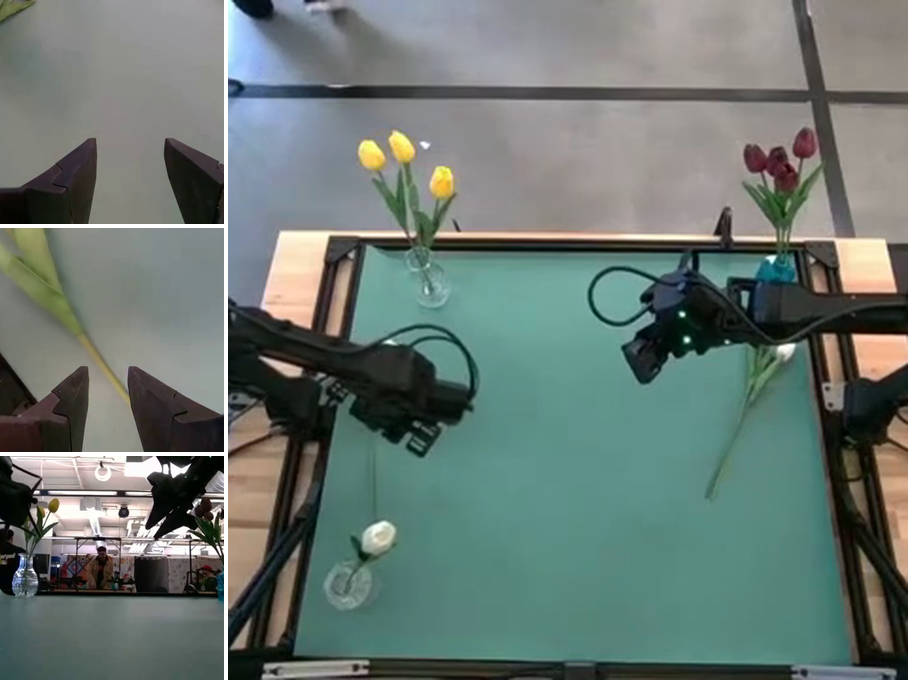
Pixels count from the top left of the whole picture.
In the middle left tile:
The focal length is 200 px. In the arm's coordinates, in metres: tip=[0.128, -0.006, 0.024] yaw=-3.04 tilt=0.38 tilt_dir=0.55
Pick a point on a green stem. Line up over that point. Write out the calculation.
Green stem: at (60, 309)
Where the gripper would land: (123, 346)
Gap right in the image ≈ -0.043 m
Gap up in the image ≈ 0.023 m
Image right, in the arm's axes = (cos(yaw), sin(yaw)) = (cos(-3.04), sin(-3.04)) = (-0.995, -0.101)
Image up, in the arm's axes = (-sin(yaw), cos(yaw)) = (0.101, -0.995)
Move = gap right * image right + gap up * image up = -0.043 * (-0.995, -0.101) + 0.023 * (0.101, -0.995) = (0.045, -0.019) m
New position = tip + move = (0.128, -0.006) + (0.045, -0.019) = (0.173, -0.025) m
Length of the move = sqrt(0.045^2 + (-0.019)^2) = 0.049 m
Lined up before moving (within 0.02 m)? 0.049 >= 0.02, so no
